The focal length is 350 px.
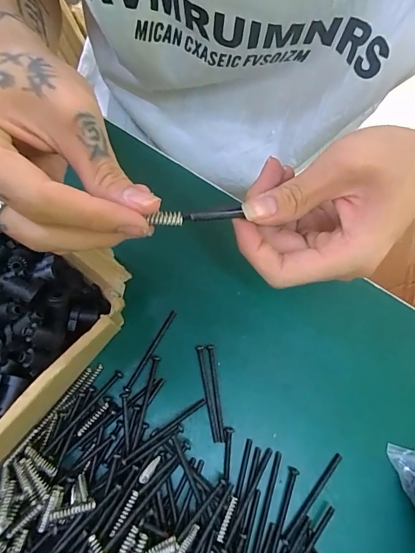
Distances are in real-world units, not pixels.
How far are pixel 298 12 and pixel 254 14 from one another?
0.092 ft

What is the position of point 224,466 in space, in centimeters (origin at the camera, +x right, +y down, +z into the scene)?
(1.1, 12.2, 22.7)

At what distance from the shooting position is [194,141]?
363mm

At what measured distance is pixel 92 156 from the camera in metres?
0.16

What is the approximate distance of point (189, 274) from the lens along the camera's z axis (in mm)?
259

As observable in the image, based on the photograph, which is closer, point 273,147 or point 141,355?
point 141,355

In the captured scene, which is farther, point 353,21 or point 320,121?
point 320,121

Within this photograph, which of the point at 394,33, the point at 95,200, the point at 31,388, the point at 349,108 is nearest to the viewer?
the point at 95,200

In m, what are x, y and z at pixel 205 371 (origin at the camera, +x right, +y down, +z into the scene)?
(-0.002, 0.065, 0.243)

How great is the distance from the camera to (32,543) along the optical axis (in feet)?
0.63

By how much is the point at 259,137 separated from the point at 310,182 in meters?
0.17

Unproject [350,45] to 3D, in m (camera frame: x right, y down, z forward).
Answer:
(0.101, -0.163, 0.250)

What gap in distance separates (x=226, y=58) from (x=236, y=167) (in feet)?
0.34

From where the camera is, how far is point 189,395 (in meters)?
0.24

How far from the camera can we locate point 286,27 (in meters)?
0.24

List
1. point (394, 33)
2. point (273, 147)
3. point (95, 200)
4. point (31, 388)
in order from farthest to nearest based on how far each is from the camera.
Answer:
1. point (273, 147)
2. point (394, 33)
3. point (31, 388)
4. point (95, 200)

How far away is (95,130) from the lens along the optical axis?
15.9 centimetres

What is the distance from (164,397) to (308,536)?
120 millimetres

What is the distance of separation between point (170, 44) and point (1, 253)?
0.20m

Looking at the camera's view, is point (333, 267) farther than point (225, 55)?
No

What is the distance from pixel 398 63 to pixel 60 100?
214 mm

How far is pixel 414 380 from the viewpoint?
0.25 m

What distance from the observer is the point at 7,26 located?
18.0cm
